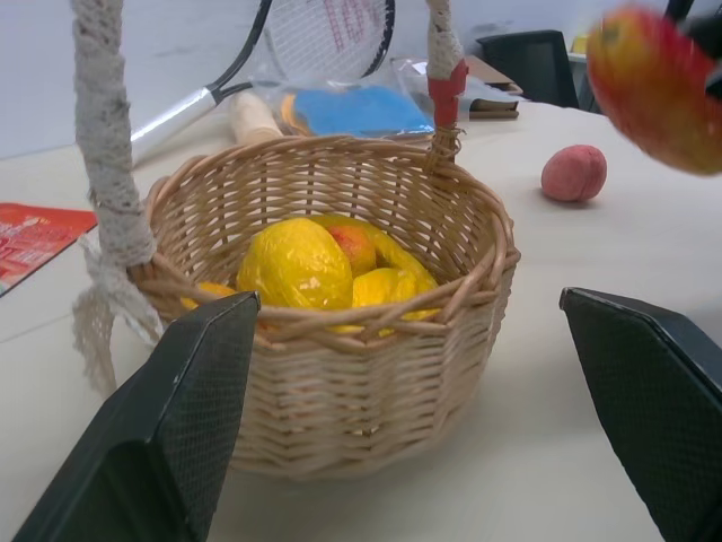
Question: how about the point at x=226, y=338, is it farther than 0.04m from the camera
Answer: Yep.

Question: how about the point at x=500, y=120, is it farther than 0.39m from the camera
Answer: Yep.

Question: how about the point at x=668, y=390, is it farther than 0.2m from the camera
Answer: Nope.

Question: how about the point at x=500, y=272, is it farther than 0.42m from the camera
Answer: Nope.

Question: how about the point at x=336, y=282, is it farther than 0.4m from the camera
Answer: Nope.

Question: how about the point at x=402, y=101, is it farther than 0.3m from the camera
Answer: Yep.

